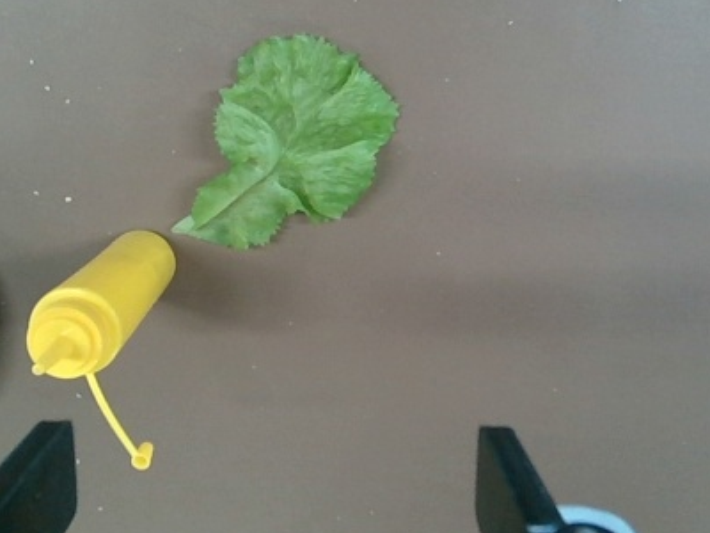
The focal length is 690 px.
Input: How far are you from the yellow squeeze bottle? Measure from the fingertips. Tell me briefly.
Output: The gap is 20.5 cm.
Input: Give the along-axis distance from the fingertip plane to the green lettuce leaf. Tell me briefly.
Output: 30.5 cm forward.
